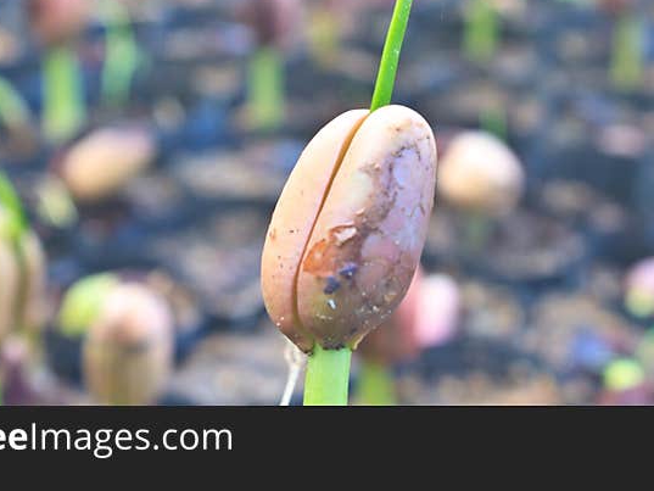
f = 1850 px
The large brown seed seen at (301, 222) appears at a camera distance of 19.5 cm.
The seedling seen at (364, 148) appears at a camera distance of 19.2 cm.
The green stem seen at (400, 20) appears at a camera distance of 17.7 cm.
